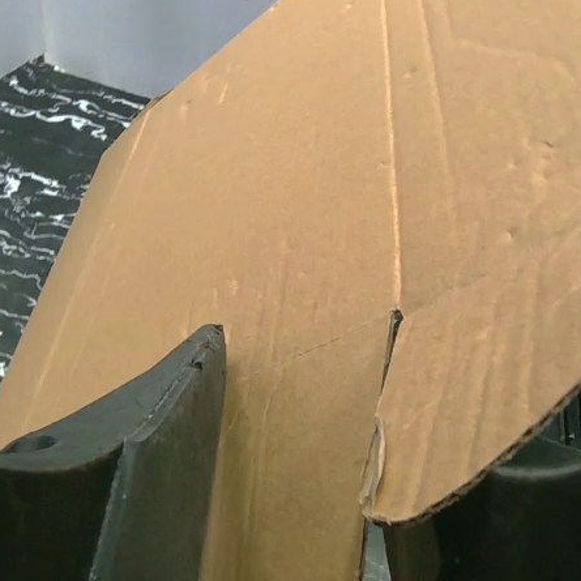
After going 2 in forward, am I still short of the paper box at (345, 216)? (Y/N)
N.

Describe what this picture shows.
A close-up of creased brown cardboard with dark gripper fingers in front of it, and a black and white patterned surface and a grey wall behind.

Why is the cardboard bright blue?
The cardboard isn't blue; it's brown.

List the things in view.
Brown cardboard, dark gripper fingers, black and white patterned surface, grey wall

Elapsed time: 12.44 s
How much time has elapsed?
The elapsed time is 12.44 s.

